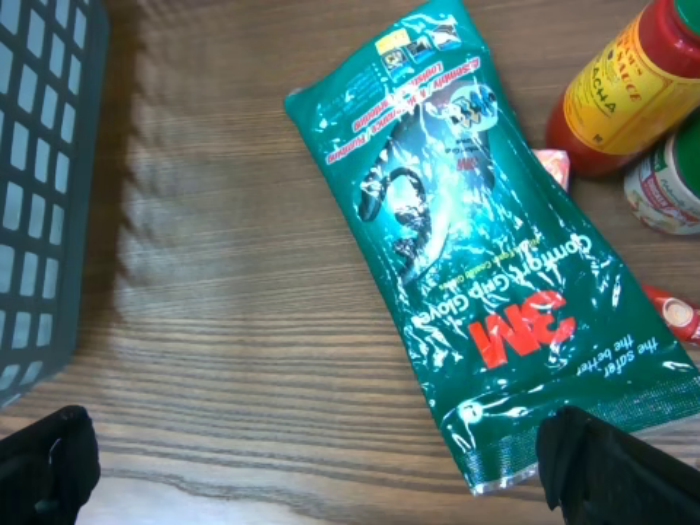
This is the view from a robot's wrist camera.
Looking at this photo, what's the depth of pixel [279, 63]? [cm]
About 36.6 cm.

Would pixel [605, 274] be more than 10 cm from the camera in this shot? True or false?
True.

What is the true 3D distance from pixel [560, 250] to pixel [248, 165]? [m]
About 0.222 m.

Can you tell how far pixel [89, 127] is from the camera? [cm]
About 34.7 cm.

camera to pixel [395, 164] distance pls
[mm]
About 312 mm.

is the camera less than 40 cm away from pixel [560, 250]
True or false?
True.

